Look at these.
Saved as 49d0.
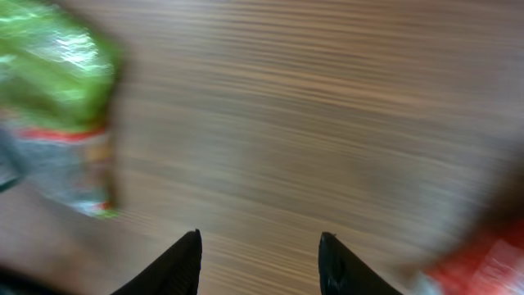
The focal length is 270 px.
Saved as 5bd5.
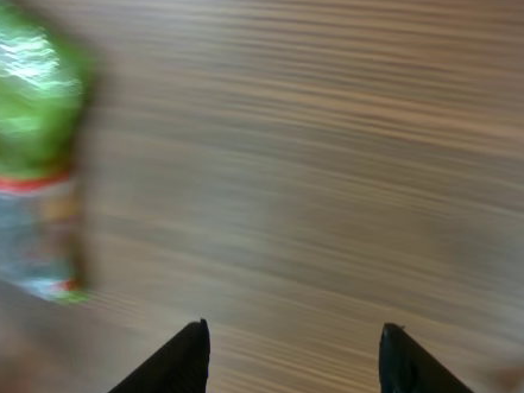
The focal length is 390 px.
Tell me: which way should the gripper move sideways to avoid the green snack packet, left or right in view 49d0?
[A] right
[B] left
[A]
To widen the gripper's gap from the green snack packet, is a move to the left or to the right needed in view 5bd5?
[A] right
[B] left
[A]
